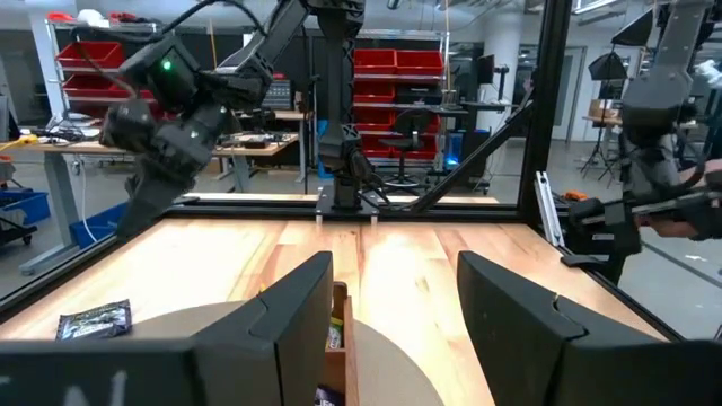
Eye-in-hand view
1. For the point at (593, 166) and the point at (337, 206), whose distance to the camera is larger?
The point at (593, 166)
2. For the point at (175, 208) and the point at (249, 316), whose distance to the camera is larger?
The point at (175, 208)
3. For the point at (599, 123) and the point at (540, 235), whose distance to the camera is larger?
The point at (599, 123)
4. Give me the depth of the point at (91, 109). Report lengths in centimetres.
374.0 centimeters
